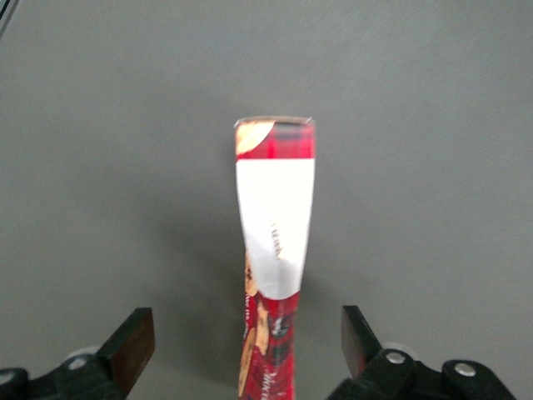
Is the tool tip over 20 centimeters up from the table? No.
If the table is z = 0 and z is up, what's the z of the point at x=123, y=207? 0.0 centimeters.
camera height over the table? 25.1 centimeters.
